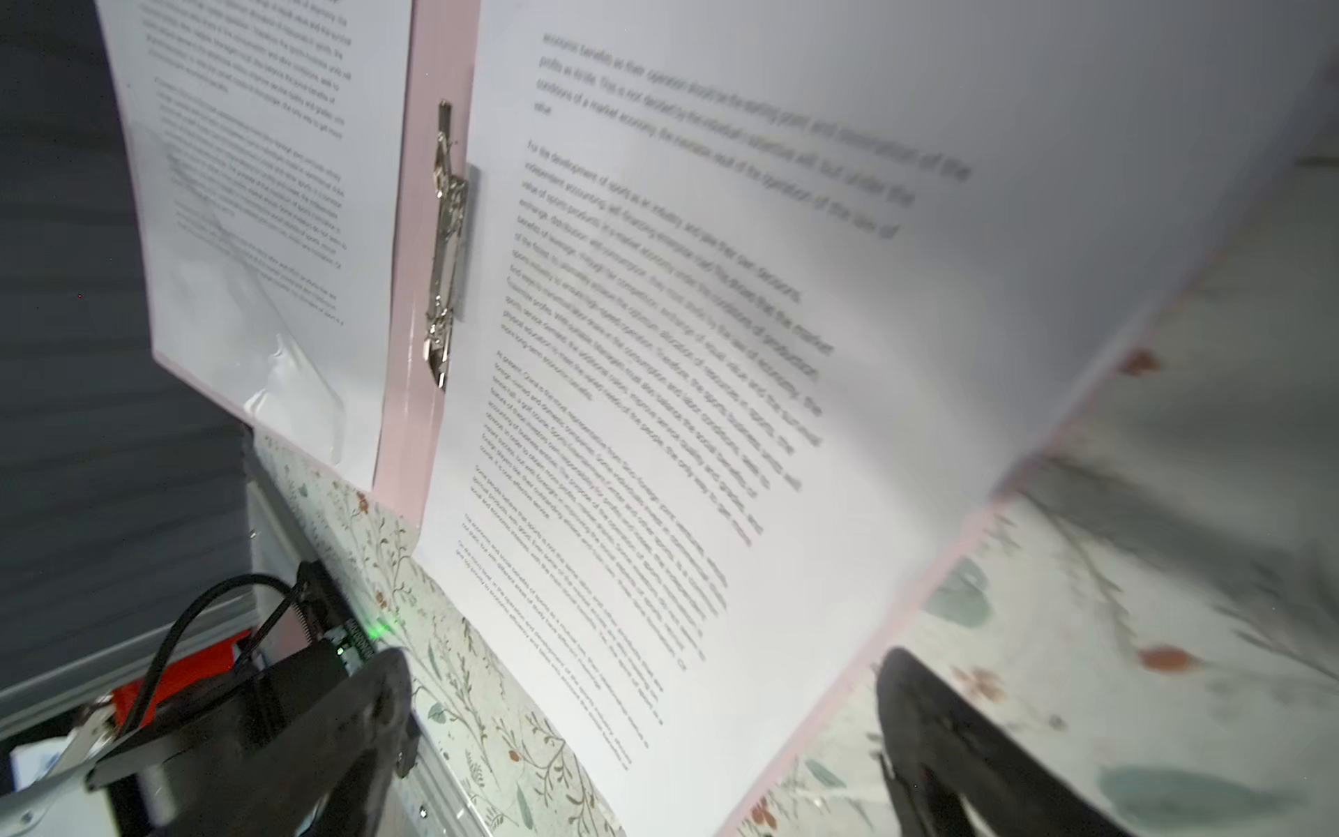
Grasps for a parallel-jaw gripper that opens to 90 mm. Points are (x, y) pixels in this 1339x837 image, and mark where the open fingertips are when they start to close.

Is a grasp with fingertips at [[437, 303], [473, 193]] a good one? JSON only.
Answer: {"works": false, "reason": "finger_hits_object"}

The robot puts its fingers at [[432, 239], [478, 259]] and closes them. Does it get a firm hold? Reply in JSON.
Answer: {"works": true}

